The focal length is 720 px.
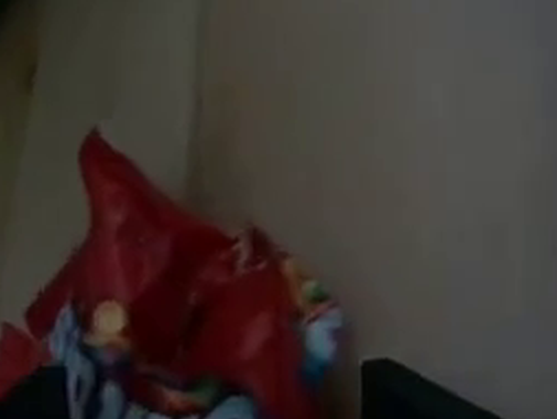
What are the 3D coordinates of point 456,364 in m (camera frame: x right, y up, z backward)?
(0.024, -0.022, -0.104)

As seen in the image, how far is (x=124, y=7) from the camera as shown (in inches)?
6.23

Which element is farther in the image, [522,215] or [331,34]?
[331,34]

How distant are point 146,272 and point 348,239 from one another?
0.115ft

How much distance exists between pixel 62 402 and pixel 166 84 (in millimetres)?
74

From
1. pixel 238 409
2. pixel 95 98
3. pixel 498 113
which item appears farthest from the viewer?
pixel 95 98

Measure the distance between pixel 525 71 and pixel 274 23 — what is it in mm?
46

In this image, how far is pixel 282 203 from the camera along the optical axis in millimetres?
125

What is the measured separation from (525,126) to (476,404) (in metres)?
0.041

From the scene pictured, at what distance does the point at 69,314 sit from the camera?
0.329 feet

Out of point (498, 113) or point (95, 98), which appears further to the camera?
point (95, 98)

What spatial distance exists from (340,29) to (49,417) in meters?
0.084

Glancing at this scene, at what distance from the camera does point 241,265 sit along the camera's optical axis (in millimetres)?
102

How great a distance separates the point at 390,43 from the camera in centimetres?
12.8

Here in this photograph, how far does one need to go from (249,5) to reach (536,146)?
0.061 meters

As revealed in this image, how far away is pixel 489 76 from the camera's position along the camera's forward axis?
0.119 metres

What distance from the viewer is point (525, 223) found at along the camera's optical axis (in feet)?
0.355

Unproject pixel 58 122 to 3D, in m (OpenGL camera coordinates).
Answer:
(-0.048, 0.019, -0.155)

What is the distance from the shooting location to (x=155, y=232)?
10.3cm

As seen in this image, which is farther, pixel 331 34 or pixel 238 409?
pixel 331 34

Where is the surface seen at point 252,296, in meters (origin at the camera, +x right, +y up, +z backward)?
(-0.004, -0.012, -0.098)

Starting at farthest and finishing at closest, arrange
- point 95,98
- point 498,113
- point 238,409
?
point 95,98
point 498,113
point 238,409

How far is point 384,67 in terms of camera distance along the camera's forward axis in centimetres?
12.7
